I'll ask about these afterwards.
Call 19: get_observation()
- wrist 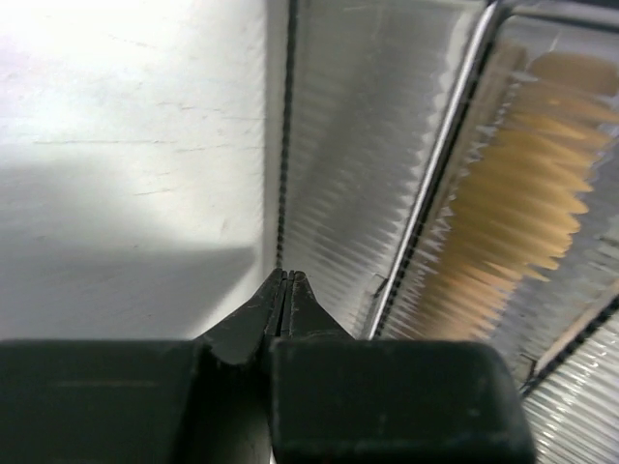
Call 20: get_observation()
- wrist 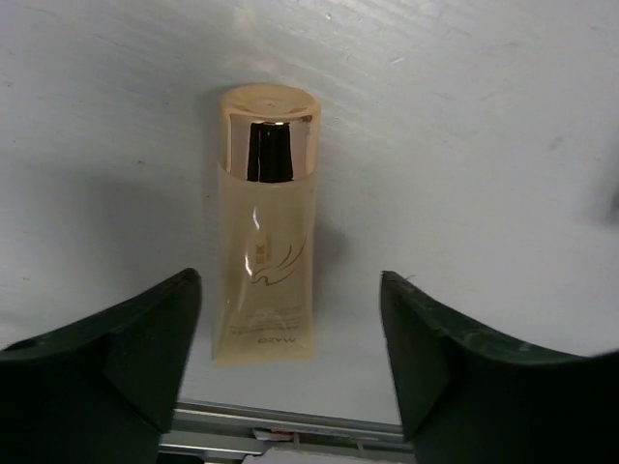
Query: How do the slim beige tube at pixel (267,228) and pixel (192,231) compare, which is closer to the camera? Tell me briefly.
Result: The closer one is the slim beige tube at pixel (267,228).
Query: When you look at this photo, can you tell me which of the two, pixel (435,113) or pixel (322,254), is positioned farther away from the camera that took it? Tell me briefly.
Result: Pixel (322,254) is the more distant one.
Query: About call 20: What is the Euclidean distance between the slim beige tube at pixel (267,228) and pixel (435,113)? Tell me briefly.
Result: About 0.080 m apart.
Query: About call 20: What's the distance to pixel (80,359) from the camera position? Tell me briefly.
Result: That's 0.071 m.
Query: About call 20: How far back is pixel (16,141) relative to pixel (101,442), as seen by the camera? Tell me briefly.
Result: Roughly 0.054 m.
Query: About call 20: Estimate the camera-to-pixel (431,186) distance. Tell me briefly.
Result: The depth is 0.164 m.
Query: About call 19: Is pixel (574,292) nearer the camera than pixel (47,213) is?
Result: No
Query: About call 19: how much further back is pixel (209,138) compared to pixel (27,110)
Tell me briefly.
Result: Roughly 0.041 m.
